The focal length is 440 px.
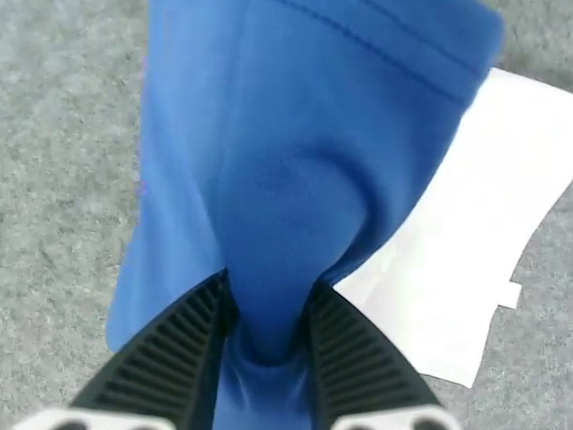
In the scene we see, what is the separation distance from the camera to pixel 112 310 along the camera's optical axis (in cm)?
25.6

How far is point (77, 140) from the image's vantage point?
24.8 centimetres

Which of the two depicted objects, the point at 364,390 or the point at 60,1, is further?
the point at 60,1

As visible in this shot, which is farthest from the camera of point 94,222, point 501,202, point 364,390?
point 94,222

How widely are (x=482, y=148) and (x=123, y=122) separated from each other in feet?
0.632

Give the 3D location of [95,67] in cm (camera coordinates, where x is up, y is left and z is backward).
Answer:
(8.1, 10.4, -24.2)

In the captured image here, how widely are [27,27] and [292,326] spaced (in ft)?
0.747

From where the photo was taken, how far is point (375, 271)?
0.230 meters

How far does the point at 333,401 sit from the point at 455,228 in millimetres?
167

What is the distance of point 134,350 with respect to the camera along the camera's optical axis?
9.3cm

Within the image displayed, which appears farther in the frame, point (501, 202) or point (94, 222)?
point (94, 222)

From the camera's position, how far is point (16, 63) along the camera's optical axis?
0.799ft

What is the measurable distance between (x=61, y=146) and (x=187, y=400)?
0.209 m

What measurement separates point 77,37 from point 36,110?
0.046m

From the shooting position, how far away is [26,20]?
0.789 feet

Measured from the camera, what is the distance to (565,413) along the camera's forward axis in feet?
0.866

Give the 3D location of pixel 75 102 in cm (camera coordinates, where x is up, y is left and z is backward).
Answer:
(6.2, 11.7, -24.5)

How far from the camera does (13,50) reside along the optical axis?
0.796ft

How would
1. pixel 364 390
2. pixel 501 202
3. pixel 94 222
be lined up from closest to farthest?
pixel 364 390
pixel 501 202
pixel 94 222

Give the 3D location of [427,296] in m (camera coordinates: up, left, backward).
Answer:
(-0.043, -0.074, -0.229)

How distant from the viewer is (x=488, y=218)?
226mm

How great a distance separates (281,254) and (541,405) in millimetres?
237

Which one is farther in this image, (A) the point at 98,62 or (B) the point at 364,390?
(A) the point at 98,62
